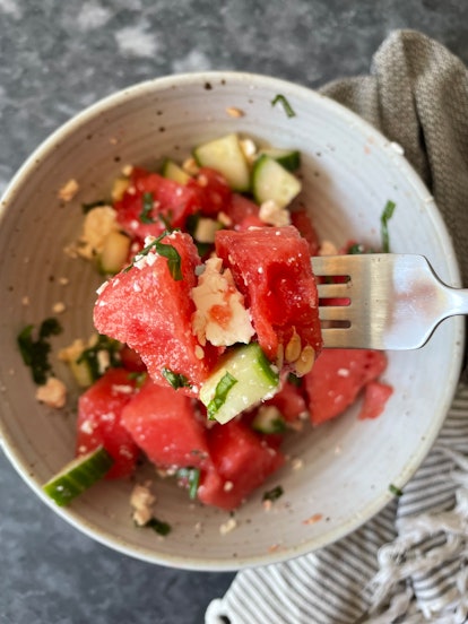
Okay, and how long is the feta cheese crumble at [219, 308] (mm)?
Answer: 21
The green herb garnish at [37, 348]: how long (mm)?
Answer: 19
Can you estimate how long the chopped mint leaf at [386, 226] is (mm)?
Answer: 16
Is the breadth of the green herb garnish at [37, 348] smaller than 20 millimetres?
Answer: yes
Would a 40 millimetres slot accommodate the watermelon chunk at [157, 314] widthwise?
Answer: yes
